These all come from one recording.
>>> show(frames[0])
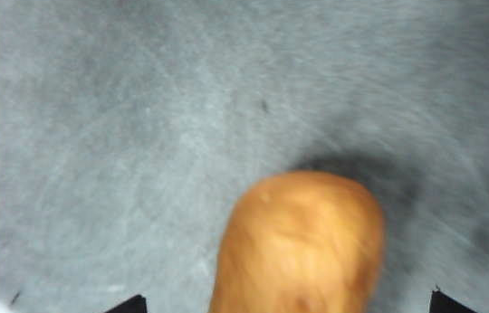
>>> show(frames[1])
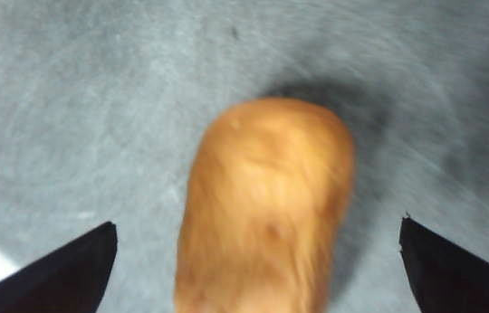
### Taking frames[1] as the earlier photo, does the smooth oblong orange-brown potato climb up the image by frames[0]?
no

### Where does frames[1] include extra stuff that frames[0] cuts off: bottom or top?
bottom

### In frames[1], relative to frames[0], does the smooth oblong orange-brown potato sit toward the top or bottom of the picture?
top

